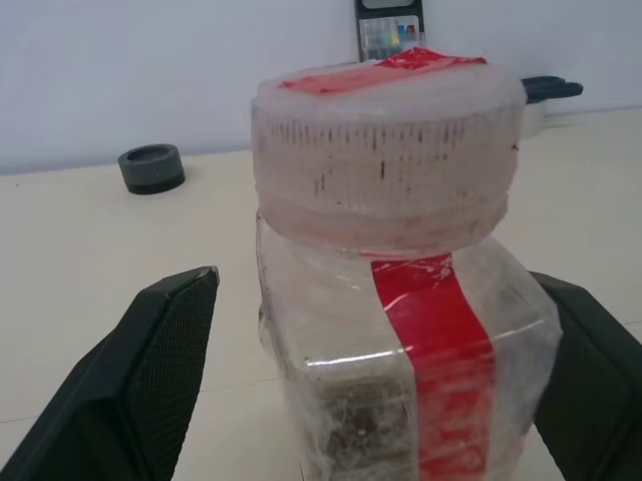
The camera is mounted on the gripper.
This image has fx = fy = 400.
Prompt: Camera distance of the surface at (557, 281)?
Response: 8.0 centimeters

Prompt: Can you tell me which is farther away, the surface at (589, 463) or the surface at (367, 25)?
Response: The surface at (367, 25)

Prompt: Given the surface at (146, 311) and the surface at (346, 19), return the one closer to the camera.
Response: The surface at (146, 311)

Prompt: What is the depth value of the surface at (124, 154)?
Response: 44.9 centimeters

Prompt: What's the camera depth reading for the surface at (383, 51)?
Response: 47.5 centimeters

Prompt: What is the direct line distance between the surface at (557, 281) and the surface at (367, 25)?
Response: 48.1 centimeters

